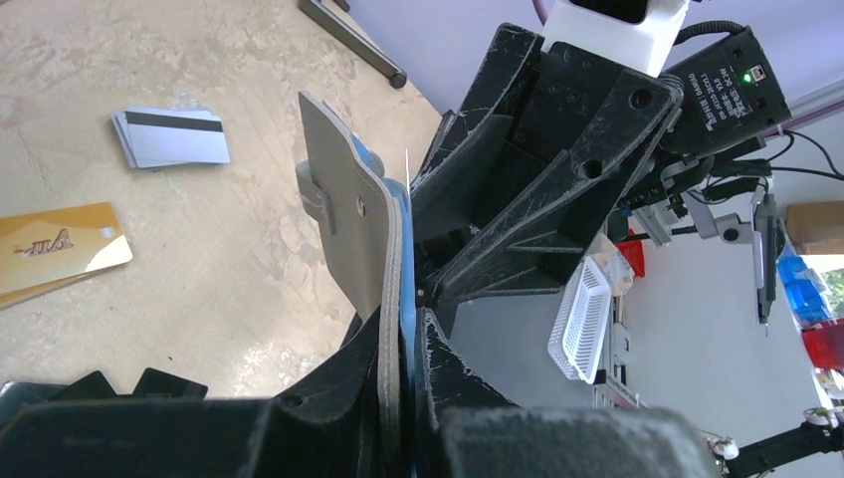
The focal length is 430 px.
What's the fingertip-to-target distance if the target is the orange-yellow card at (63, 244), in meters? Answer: 0.328m
